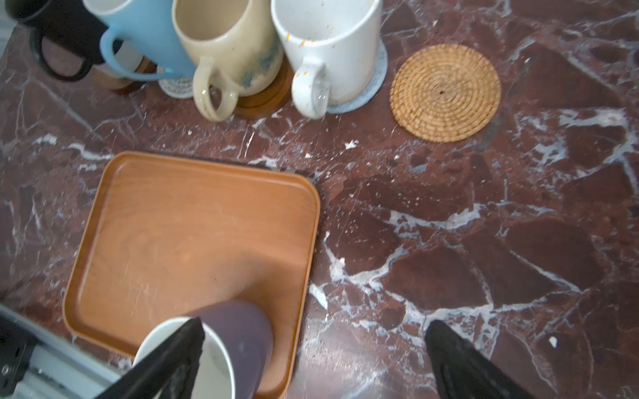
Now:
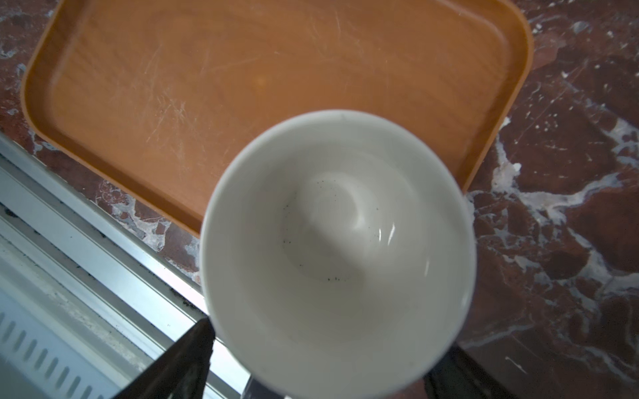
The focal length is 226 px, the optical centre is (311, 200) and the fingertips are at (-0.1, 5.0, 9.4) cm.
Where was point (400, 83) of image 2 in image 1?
[260, 232]
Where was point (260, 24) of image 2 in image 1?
[180, 224]
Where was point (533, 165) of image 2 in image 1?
[351, 256]
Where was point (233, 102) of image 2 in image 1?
[174, 274]
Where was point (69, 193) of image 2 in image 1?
[92, 361]
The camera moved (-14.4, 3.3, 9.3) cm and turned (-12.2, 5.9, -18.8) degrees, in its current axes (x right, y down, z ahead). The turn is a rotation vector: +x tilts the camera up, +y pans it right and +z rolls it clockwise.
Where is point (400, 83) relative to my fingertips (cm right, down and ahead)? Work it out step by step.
Same point in image 1: (260, 232)
Lens distortion: small
Corrected for the turn = (260, 232) rotated by (12.2, -5.9, 18.8) degrees = (235, 162)
Shift in x = 235 − 400 = -165 px
Pixels from centre = 235 − 311 = -76 px
Depth = (focal length × move right − pixels from centre × move ahead) ÷ shift = (226 × (-14.4) − (-76) × 9.3) ÷ (-165) = (-3254.4 − (-706.8)) ÷ (-165) = -2547.6 ÷ (-165) = 15.4 cm
Right of the camera ≈ 6.1 cm
Down from the camera ≈ -7.5 cm
Offset = (right, down, depth) − fingertips = (6.1, -7.5, 15.4) − (-0.1, 5.0, 9.4) = (6.2, -12.5, 6.0) cm
If I closed now, would that point be between the fingertips? no
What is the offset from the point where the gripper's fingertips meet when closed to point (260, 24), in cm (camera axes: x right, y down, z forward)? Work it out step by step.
Same point in image 1: (180, 224)
Lens distortion: small
Corrected for the turn = (180, 224) rotated by (12.2, -5.9, 18.8) degrees = (151, 125)
Shift in x = 151 − 260 = -109 px
Pixels from centre = 151 − 311 = -160 px
Depth = (focal length × move right − pixels from centre × move ahead) ÷ shift = (226 × (-14.4) − (-160) × 9.3) ÷ (-109) = (-3254.4 − (-1488)) ÷ (-109) = -1766.4 ÷ (-109) = 16.2 cm
Right of the camera ≈ -3.6 cm
Down from the camera ≈ -12.0 cm
Offset = (right, down, depth) − fingertips = (-3.6, -12.0, 16.2) − (-0.1, 5.0, 9.4) = (-3.5, -17.0, 6.8) cm
If I closed now, would that point be between the fingertips? no
